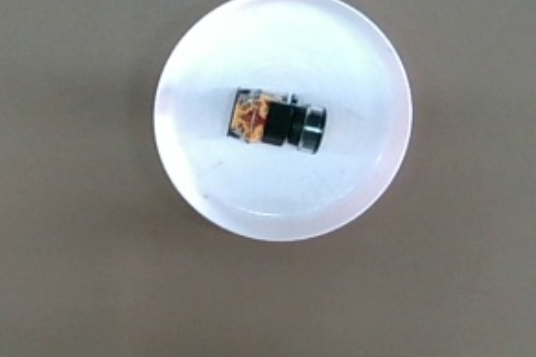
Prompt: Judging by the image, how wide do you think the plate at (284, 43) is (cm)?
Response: 18.6

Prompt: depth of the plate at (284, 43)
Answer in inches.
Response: 20.2

